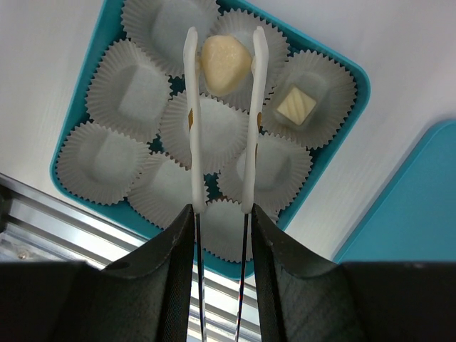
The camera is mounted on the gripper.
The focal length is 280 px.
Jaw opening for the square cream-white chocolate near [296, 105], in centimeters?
2.3 centimeters
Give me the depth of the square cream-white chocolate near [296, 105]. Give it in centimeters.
Around 22.2 centimeters.
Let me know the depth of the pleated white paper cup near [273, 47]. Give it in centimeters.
I'd say 20.1 centimeters.
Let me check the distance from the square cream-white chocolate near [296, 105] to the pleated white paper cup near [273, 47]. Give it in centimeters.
I'd say 4.7 centimeters.
